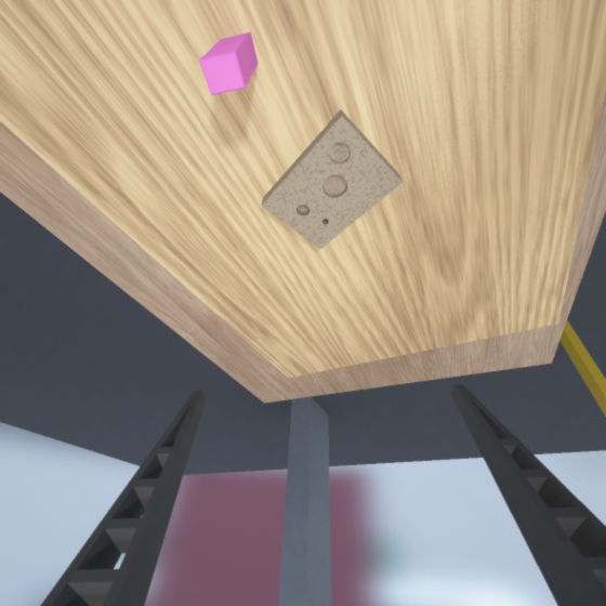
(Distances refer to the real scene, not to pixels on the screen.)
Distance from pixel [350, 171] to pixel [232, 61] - 0.115 m
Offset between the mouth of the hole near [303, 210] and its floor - 0.007 m
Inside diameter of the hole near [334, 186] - 0.021 m
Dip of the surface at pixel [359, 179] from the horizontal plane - 0 deg
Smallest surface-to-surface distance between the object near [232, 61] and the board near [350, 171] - 0.061 m
